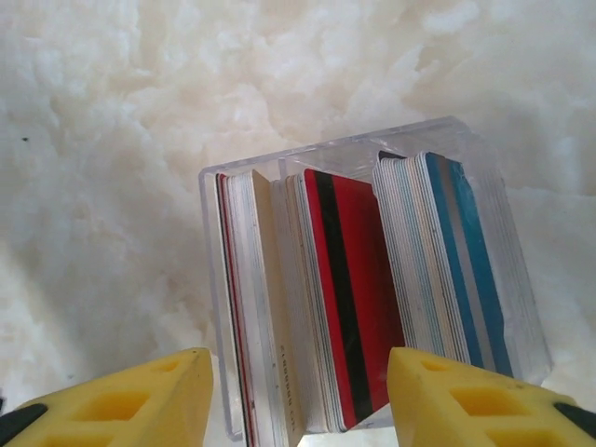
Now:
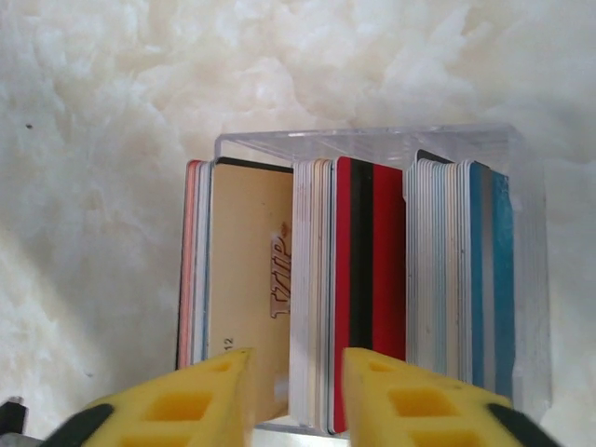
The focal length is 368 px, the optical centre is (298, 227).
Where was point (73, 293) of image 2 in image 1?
[58, 298]
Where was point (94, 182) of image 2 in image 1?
[83, 194]
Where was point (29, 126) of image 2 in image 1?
[25, 139]
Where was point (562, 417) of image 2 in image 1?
hidden
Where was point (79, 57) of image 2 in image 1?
[75, 77]
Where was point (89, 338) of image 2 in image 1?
[72, 341]
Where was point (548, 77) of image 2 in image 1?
[488, 111]
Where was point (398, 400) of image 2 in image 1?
on the gripper
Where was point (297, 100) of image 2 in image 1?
[270, 123]
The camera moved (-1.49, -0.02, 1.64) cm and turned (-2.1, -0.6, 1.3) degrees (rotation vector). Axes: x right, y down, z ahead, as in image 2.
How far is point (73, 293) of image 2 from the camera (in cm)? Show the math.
In image 1: (58, 298)
Lens distortion: small
Corrected for the turn = (58, 298) rotated by (2.1, 0.6, -1.3) degrees = (67, 289)
Shift in x = 67 − 73 = -6 px, too small to triangulate
Depth ≈ 24.3 cm
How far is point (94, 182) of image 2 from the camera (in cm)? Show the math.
In image 1: (83, 194)
Lens distortion: small
Corrected for the turn = (83, 194) rotated by (2.1, 0.6, -1.3) degrees = (87, 185)
Shift in x = 87 − 94 = -7 px, too small to triangulate
Depth ≈ 24.3 cm
